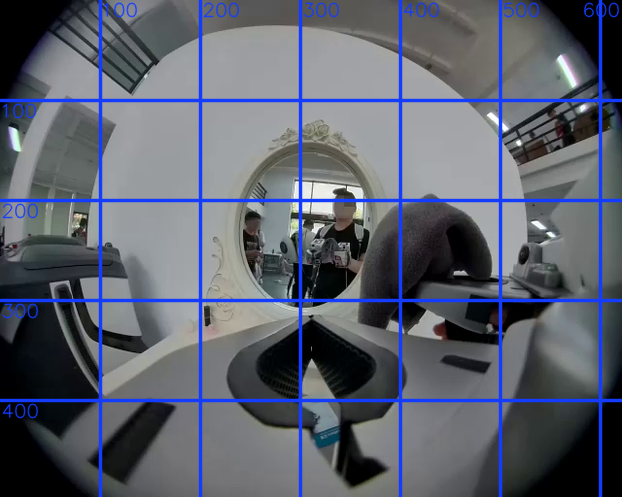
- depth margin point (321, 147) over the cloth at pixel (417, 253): 361mm
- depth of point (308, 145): 456mm
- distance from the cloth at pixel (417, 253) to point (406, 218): 30mm
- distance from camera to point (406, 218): 108mm
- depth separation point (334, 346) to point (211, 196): 369mm
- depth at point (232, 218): 447mm
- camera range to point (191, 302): 459mm
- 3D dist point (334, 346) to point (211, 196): 573mm
